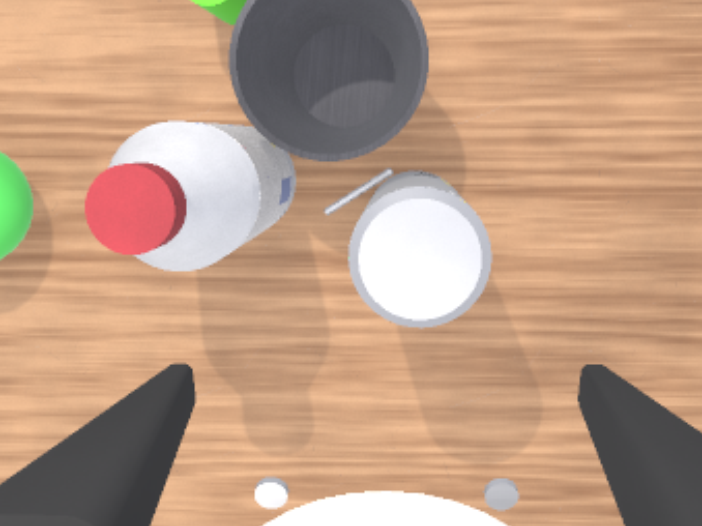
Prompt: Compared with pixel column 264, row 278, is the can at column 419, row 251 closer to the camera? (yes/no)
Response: yes

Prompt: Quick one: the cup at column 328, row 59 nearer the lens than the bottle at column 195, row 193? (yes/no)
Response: no

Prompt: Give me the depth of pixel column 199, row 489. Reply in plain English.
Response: Pixel column 199, row 489 sits about 0.435m away.

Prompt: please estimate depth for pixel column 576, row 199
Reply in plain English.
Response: It's about 0.390m away.

